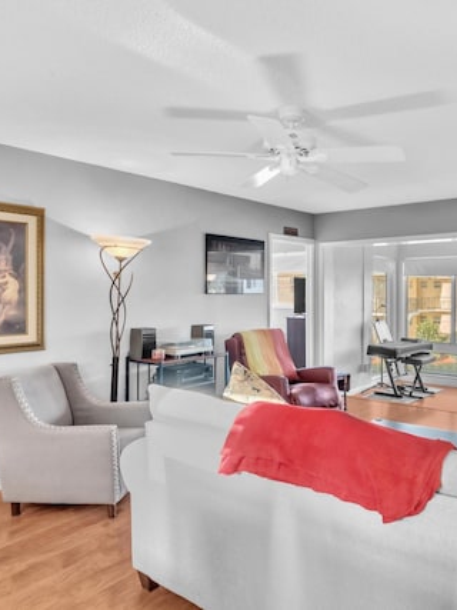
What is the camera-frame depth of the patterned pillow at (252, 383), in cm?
262.4
